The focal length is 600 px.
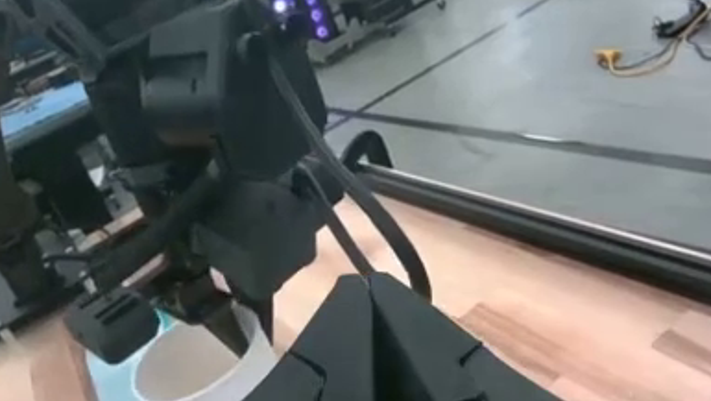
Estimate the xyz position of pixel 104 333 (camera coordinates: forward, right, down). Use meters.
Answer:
(0.294, -0.128, 0.068)

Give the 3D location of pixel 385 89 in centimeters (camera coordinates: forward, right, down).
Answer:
(383.4, 17.7, -70.7)

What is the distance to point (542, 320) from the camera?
0.424 metres

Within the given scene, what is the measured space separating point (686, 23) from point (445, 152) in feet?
4.500

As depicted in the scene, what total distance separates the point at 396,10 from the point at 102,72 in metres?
5.075

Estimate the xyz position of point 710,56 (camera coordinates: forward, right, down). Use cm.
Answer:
(273.6, 153.8, -63.1)

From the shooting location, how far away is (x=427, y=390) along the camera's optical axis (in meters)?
0.066

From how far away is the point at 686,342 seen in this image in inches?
14.59

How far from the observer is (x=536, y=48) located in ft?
11.665

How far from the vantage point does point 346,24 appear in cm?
497.0

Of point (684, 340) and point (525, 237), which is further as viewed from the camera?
point (525, 237)

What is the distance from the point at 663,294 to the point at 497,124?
8.386 ft

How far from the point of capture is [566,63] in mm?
3229

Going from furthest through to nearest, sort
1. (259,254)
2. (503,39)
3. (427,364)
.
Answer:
(503,39), (259,254), (427,364)

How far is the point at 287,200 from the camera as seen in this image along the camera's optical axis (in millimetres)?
304

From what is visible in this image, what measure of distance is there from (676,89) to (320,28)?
299.4cm

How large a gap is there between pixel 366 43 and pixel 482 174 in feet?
9.123

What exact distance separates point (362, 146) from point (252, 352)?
41.1 centimetres

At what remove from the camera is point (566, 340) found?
1.319ft

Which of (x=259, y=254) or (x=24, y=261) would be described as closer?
(x=259, y=254)

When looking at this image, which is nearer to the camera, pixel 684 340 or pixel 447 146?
pixel 684 340

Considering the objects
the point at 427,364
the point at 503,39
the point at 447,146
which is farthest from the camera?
the point at 503,39

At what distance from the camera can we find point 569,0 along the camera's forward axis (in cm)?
405.4
